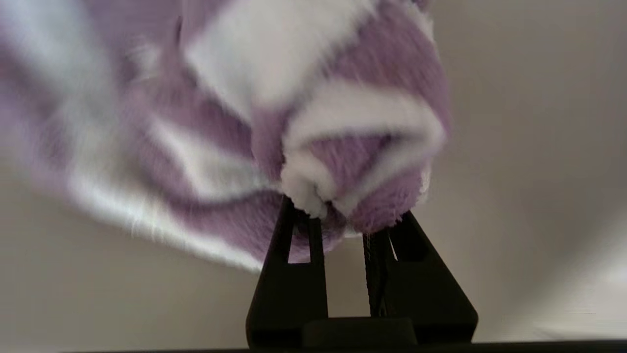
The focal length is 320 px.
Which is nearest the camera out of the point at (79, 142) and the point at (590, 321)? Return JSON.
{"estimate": "point at (79, 142)"}
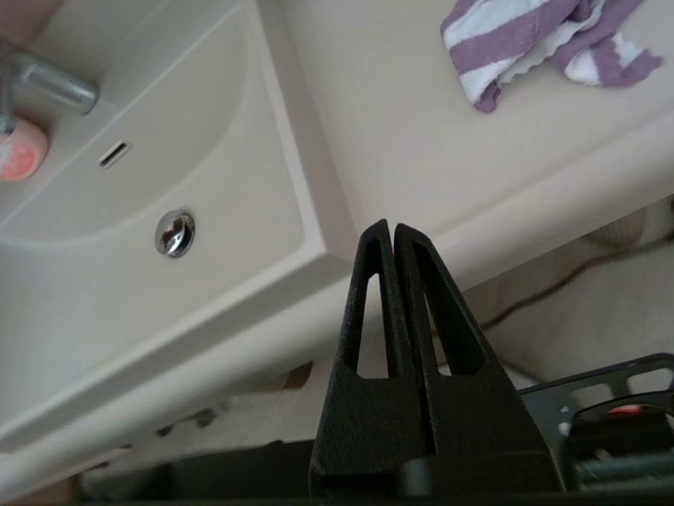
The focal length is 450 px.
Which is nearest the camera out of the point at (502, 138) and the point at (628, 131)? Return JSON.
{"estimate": "point at (628, 131)"}
